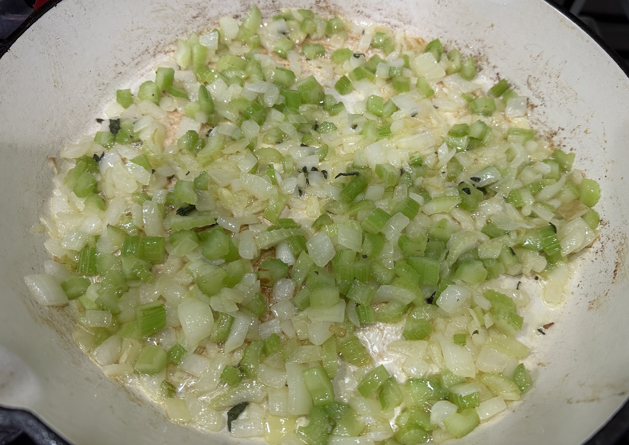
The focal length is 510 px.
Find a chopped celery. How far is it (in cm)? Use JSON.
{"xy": [319, 386], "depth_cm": 19.0}
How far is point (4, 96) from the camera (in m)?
0.223
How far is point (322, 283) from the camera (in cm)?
20.7
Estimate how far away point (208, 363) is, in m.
0.202
